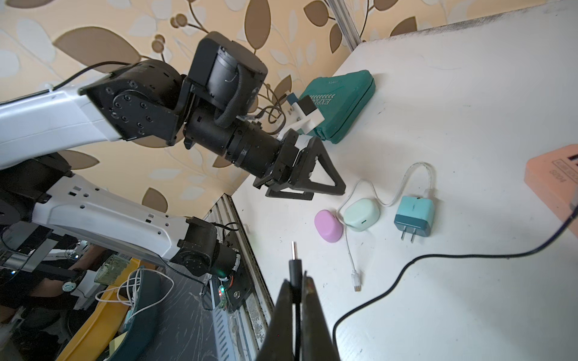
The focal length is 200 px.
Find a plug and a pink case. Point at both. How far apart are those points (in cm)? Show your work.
Plug: at (414, 216), depth ≈ 27.5 cm
Pink case: at (330, 228), depth ≈ 35.4 cm
Gap in the image plane ≈ 10.6 cm
Depth gap = 35.4 - 27.5 = 7.9 cm
Total distance = √(gap in the image plane² + depth gap²) = √(10.6² + 7.9²) = 13.2 cm
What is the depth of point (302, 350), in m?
0.06
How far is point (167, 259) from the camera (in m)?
0.37
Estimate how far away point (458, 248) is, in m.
0.25
